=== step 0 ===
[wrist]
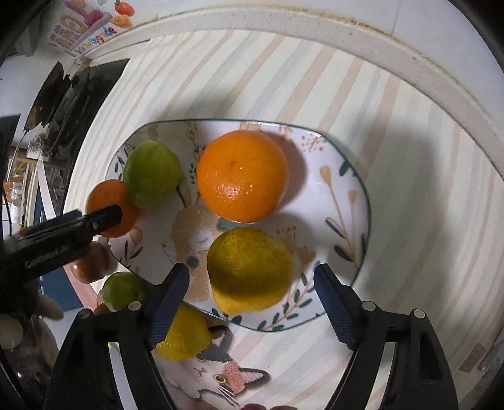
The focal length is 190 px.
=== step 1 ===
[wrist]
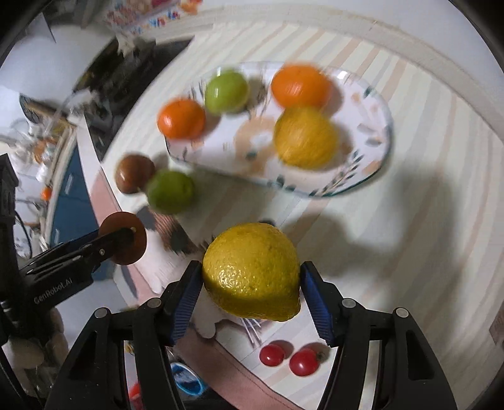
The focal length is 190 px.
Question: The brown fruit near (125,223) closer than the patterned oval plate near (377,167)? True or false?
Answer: false

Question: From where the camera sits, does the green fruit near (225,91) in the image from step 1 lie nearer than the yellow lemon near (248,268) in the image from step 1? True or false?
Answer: false

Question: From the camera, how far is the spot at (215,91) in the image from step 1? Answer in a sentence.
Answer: It's 7.2 inches away.

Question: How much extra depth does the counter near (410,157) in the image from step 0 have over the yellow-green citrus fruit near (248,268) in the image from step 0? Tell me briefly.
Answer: Looks like 0.9 inches.

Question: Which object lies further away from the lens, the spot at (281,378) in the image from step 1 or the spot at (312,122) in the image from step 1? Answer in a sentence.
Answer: The farther one is the spot at (281,378) in the image from step 1.

